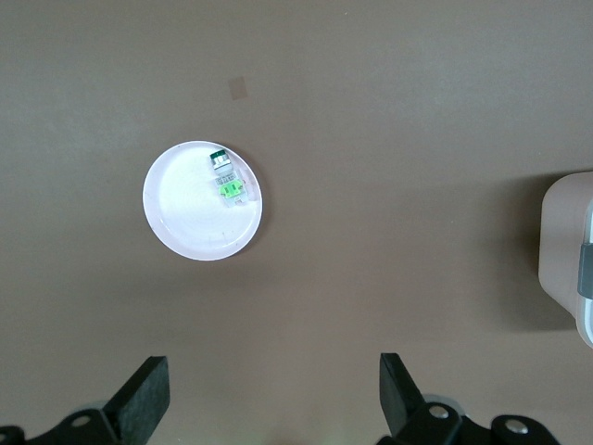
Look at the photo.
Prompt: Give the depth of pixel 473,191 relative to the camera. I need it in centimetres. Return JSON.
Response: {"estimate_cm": 54.1}

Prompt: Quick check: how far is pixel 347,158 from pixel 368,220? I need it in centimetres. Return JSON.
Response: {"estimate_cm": 10.1}

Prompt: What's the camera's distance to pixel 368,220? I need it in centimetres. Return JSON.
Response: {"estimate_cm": 56.0}

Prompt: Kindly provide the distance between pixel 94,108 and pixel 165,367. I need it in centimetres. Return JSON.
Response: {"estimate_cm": 52.6}

